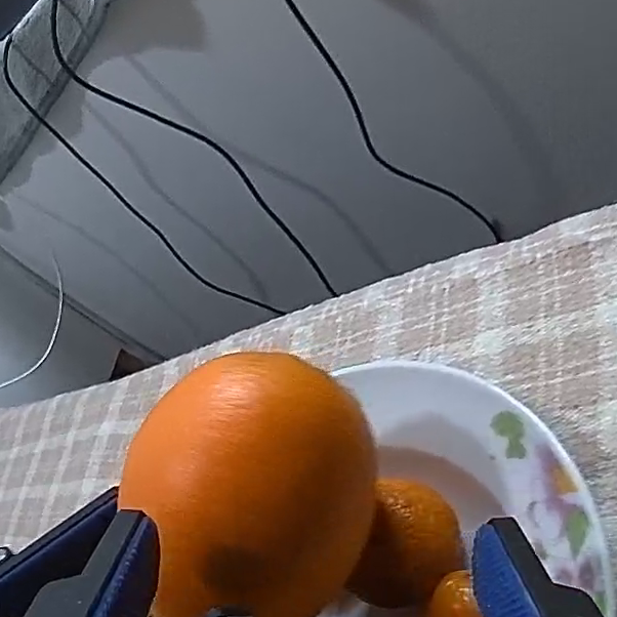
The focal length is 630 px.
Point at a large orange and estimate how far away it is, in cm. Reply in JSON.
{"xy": [251, 464], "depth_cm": 14.0}
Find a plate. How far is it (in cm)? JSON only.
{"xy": [445, 427], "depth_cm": 19.1}
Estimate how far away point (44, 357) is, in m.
0.643
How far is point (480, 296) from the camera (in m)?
0.243
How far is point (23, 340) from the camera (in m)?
0.626
